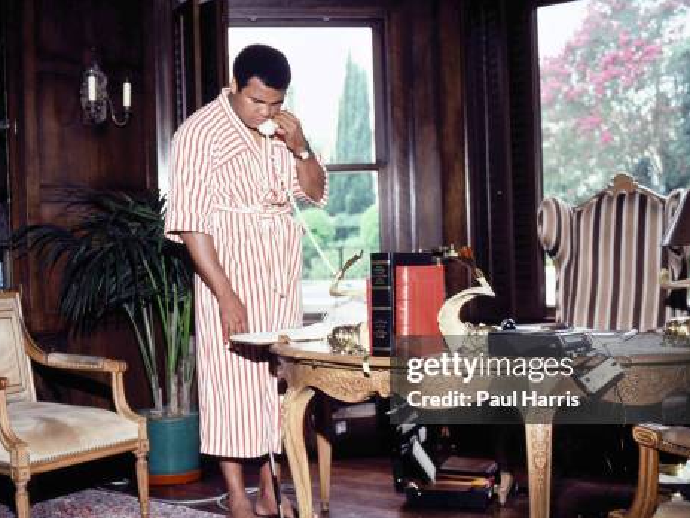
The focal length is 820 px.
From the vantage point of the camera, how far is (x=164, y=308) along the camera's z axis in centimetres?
372

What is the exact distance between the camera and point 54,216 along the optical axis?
3791 mm

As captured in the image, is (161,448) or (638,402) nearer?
(638,402)

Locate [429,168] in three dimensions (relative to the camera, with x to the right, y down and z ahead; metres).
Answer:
(0.44, -0.47, 4.30)

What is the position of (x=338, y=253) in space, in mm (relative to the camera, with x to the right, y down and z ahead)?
(-56, -42, 6639)

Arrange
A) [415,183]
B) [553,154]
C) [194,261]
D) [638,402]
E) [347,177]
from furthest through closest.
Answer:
[347,177]
[553,154]
[415,183]
[194,261]
[638,402]

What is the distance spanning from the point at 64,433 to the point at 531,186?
8.14ft

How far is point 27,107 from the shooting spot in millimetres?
3670

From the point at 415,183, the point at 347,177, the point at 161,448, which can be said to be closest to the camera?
the point at 161,448

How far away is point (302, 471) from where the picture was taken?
2434 millimetres

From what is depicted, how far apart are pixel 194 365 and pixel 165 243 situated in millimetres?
620

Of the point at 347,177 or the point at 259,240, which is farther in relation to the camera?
the point at 347,177

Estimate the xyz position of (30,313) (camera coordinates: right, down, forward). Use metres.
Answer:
(-1.44, 0.25, 3.69)

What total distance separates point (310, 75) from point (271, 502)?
96.6 inches

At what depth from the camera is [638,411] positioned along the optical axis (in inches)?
133

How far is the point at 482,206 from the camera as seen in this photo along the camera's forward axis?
419 centimetres

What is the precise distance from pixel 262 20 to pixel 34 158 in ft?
4.57

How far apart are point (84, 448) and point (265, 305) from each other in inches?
32.4

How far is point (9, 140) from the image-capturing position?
12.1ft

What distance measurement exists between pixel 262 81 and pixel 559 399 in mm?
1418

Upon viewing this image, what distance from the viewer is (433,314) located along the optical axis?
7.34 feet

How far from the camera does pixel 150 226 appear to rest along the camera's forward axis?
362cm

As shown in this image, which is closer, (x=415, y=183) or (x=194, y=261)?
(x=194, y=261)
